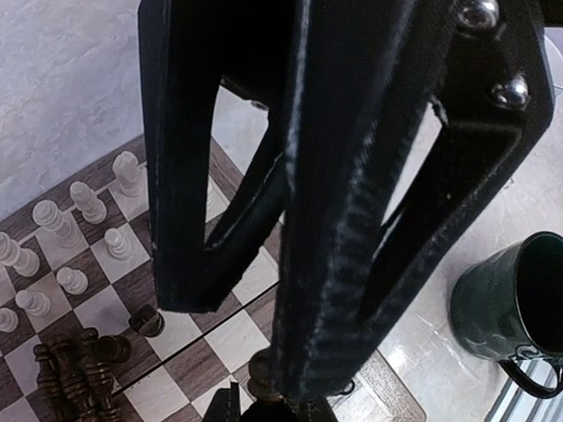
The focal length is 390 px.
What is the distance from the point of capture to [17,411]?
0.18 meters

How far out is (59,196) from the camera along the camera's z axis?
0.24m

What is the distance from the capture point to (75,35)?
1.051 ft

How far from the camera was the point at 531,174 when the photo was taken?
0.36m

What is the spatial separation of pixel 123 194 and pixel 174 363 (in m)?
0.12

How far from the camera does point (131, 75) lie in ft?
1.02

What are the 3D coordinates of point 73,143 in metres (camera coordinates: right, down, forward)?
(-0.169, -0.056, 0.279)

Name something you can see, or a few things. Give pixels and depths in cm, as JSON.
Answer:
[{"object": "board", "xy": [191, 359], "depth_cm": 21.6}]

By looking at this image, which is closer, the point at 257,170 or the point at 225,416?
the point at 225,416

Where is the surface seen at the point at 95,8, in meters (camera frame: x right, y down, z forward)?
(-0.196, -0.218, 0.338)

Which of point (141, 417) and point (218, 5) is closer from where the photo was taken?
point (218, 5)

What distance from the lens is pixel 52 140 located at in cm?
27.6

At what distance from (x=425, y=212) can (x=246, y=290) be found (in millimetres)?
186

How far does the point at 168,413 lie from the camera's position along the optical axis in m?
0.20

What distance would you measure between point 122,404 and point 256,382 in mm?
164

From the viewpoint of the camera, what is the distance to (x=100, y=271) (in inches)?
8.84

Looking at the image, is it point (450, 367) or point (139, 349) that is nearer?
point (139, 349)
